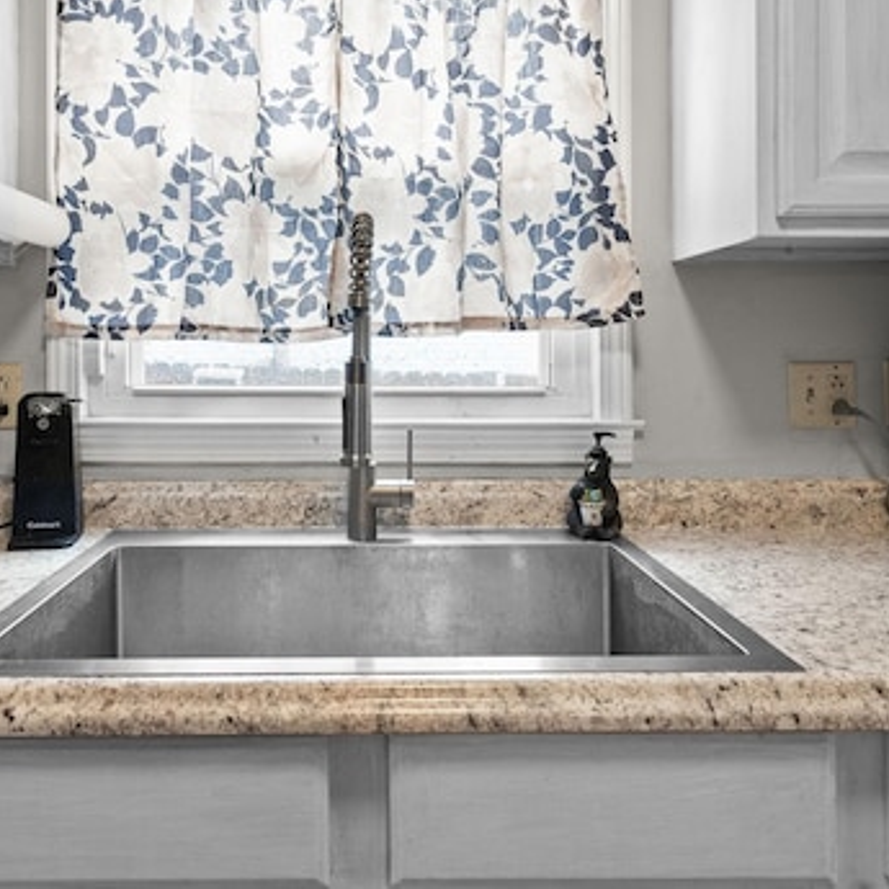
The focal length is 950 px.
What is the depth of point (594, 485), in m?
1.534
